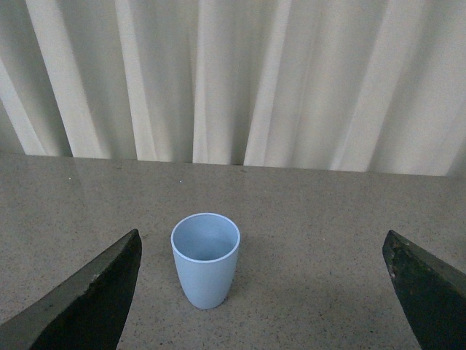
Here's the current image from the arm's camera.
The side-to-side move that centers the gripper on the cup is 43 mm left.
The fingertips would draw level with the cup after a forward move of 217 mm.
